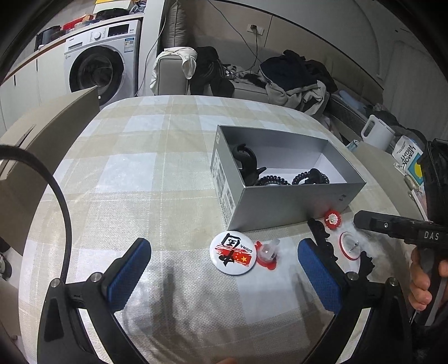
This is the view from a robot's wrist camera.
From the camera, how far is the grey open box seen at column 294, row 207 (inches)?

6.2 in

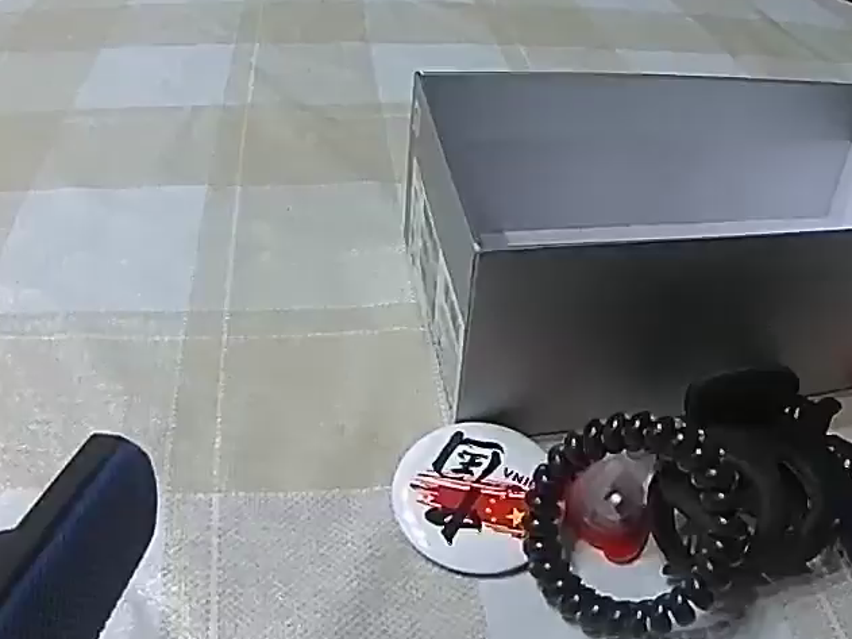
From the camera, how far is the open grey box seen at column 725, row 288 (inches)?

8.3 in

